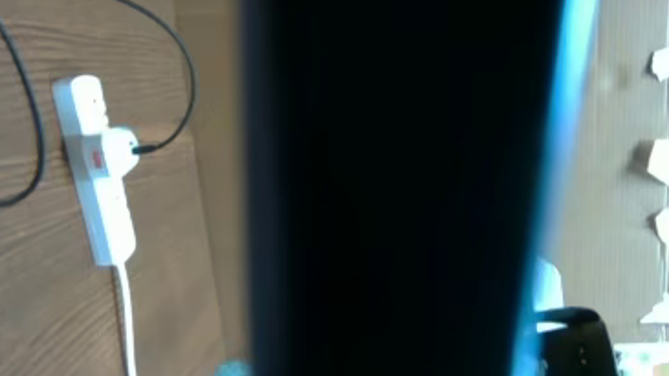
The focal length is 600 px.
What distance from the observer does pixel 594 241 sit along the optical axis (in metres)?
0.926

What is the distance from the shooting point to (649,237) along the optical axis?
0.908 m

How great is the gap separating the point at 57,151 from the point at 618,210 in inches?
30.73

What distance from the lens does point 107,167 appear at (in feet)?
2.030

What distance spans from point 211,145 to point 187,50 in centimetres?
15.6

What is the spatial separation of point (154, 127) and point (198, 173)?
0.164 metres

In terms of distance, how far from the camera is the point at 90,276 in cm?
64.5

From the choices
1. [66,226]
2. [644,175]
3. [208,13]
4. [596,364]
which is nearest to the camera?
[596,364]

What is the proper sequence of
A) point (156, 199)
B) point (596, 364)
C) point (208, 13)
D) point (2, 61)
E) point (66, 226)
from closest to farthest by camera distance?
point (596, 364)
point (2, 61)
point (66, 226)
point (156, 199)
point (208, 13)

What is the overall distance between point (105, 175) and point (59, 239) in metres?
0.080

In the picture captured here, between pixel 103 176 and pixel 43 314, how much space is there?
15.2 cm

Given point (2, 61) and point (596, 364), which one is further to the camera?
point (2, 61)

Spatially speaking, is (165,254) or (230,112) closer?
(165,254)

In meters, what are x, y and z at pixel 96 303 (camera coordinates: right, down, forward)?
(-0.265, 0.129, 0.651)

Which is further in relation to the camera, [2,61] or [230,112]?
[230,112]

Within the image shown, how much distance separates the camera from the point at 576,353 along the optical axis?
0.211 meters

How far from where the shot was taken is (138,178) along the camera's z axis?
0.775 meters

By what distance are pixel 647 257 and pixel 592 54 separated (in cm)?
32.4

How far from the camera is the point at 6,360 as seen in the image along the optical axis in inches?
19.84

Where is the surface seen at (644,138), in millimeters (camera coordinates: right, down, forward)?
(456, -72, 881)

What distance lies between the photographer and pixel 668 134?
874mm

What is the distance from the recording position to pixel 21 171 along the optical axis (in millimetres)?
550

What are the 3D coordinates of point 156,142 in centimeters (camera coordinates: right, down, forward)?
(-24.9, -6.3, 83.8)
